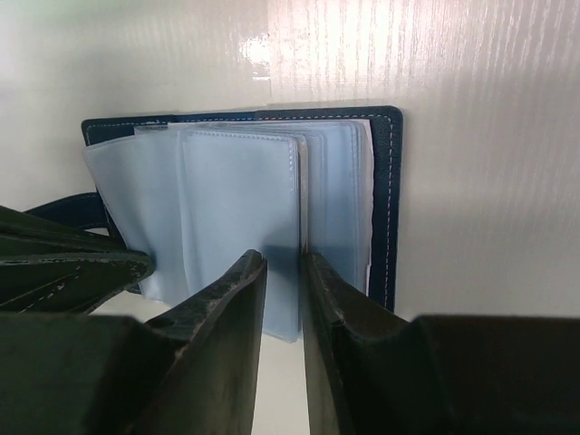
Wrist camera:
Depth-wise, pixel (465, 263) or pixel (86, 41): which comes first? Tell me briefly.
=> Weighing pixel (465, 263) against pixel (86, 41) for camera distance, the nearer is pixel (465, 263).
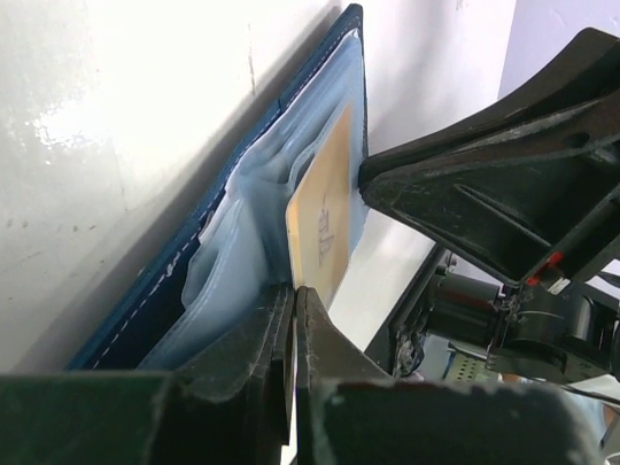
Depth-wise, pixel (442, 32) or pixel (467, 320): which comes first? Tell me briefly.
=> Weighing pixel (442, 32) against pixel (467, 320) for camera distance, the nearer is pixel (442, 32).
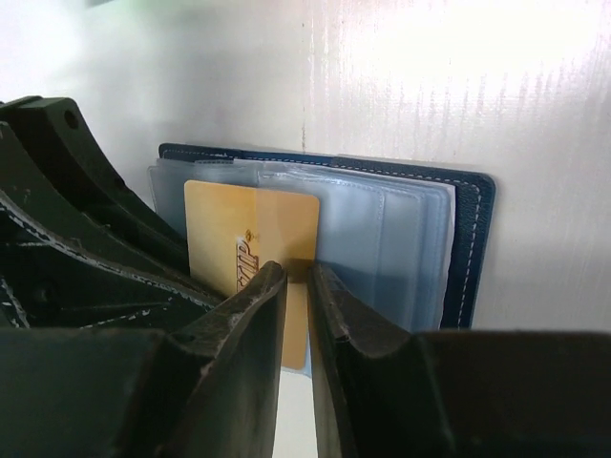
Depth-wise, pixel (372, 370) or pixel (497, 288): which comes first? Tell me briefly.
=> Weighing pixel (372, 370) against pixel (497, 288) for camera distance, the nearer is pixel (372, 370).
